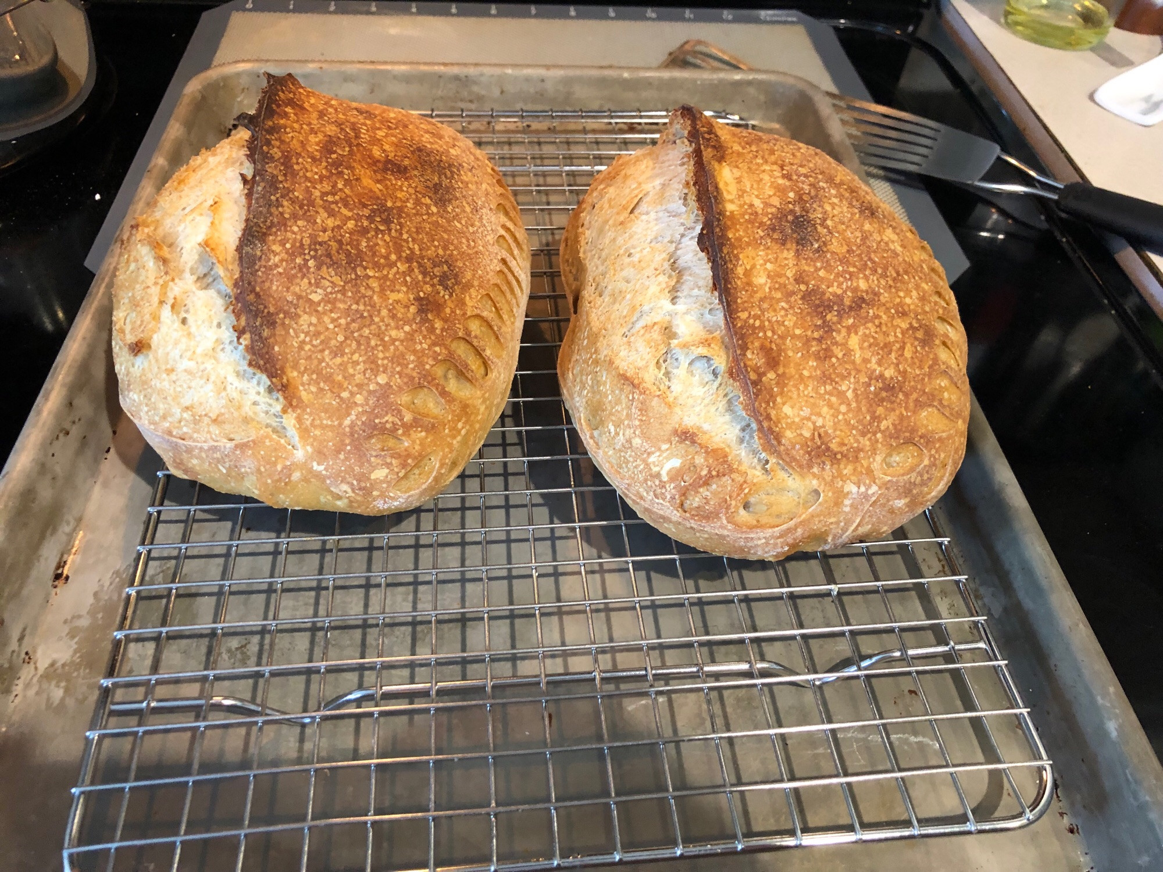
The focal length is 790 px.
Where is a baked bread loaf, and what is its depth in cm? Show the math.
Location: (759, 346)
Edges: (627, 158), (888, 528)
Size in the image = √((888 − 627)² + (528 − 158)²) = 453 px
Real size ≈ 18.9 cm
Depth = focal length × real size / size in the image = 790 × 18.9 / 453 = 33.0 cm
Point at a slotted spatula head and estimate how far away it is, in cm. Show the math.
Location: (913, 142)
Edges: (839, 118), (988, 166)
Size in the image = √((988 − 839)² + (166 − 118)²) = 157 px
Real size ≈ 9.8 cm
Depth = focal length × real size / size in the image = 790 × 9.8 / 157 = 49.3 cm
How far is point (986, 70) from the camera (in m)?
0.56
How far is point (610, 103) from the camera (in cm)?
49.5
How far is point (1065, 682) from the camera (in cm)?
33.4
